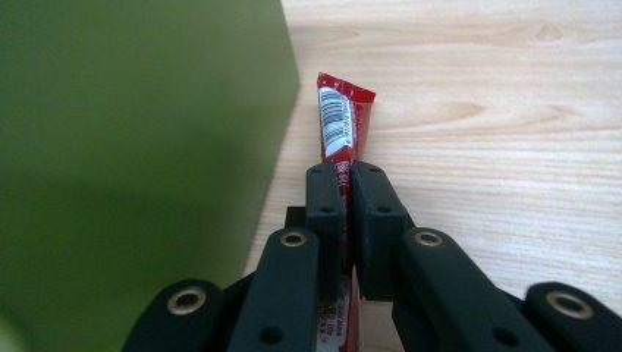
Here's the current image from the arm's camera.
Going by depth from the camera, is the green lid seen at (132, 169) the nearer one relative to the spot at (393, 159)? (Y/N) Y
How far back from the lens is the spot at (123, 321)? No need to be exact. The camera is 6 centimeters from the spot at (123, 321).
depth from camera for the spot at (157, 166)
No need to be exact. Somewhere near 8 centimeters.
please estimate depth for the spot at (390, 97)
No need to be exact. The depth is 16 centimeters.
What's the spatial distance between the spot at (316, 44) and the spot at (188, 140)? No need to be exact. It's about 14 centimeters.
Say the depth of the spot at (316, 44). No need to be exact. It's about 20 centimeters away.
